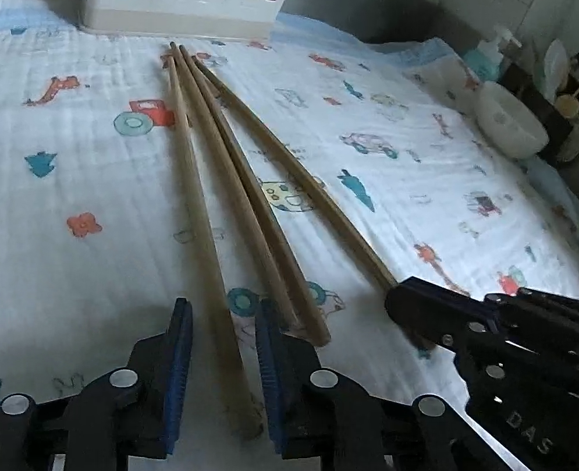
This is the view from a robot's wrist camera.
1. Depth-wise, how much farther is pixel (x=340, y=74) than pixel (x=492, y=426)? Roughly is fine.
0.25 m
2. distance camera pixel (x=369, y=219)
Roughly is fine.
0.20 m
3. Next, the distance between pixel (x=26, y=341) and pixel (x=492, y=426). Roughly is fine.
0.16 m
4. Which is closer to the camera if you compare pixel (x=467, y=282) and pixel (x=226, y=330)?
pixel (x=226, y=330)
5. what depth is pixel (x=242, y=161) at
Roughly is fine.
0.18 m
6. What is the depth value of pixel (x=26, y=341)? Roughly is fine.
0.09 m
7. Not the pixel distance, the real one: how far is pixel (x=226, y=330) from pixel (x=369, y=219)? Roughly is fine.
0.11 m
